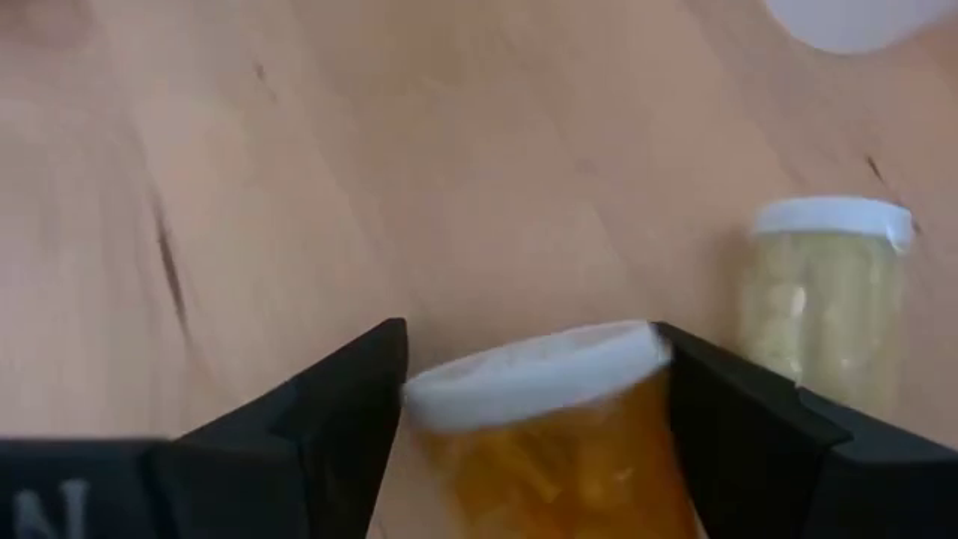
In the gripper's frame of reference, is the yellowish bottle at pixel (828, 300) up or down from the jaws' axis, and how much, in cm? Digits only. Use signs: + is down.
Answer:
-1.9
How far off is the white cap at pixel (539, 378) from the hand's fingertips, in cm? Digits only.
Answer:
2.1
Checking alignment with the yellowish bottle at pixel (828, 300): does the arm go left or right?
Answer:
right
In this picture, how far from the camera is the yellowish bottle at pixel (828, 300), in cm? Digits only.
Answer:
9.0
